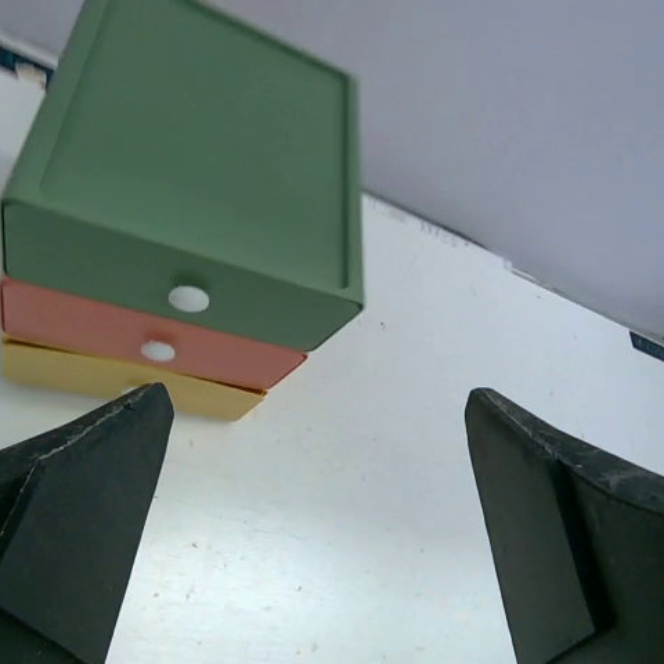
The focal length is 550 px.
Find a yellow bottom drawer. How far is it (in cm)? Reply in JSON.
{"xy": [58, 370], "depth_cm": 38.6}
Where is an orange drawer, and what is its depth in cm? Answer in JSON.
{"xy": [43, 317], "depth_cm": 32.1}
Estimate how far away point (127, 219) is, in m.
0.256
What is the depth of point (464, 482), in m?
0.576
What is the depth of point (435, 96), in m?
0.593
